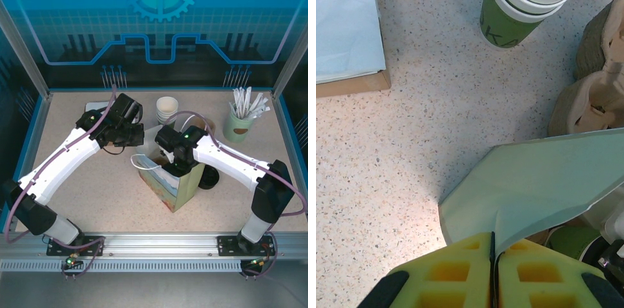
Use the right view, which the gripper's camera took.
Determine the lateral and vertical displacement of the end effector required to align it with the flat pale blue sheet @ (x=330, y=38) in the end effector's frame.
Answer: left: 0.164 meters / up: 0.063 meters
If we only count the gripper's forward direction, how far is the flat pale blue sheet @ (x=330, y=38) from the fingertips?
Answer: 0.200 meters
